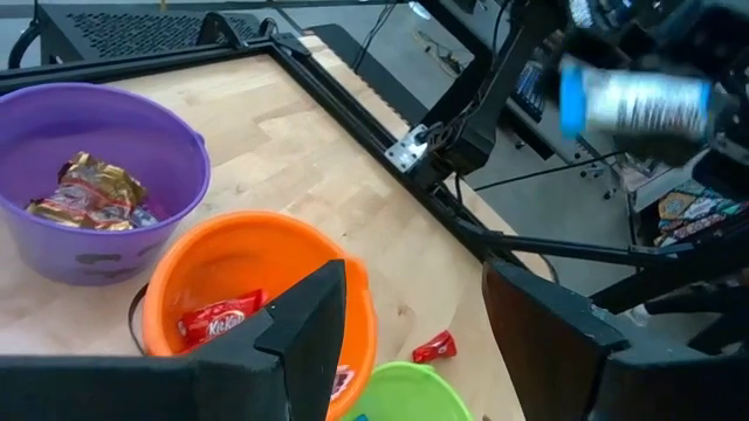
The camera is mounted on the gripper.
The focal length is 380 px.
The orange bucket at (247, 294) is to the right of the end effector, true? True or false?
false
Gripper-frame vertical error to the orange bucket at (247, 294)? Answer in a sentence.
For the arm to point straight at the orange bucket at (247, 294), its up/down shift in the gripper's own frame is 5.7 inches down.
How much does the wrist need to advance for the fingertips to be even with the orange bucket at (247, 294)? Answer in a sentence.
Along the gripper's pointing direction, the orange bucket at (247, 294) lies ahead of the fingertips by 8.8 inches.
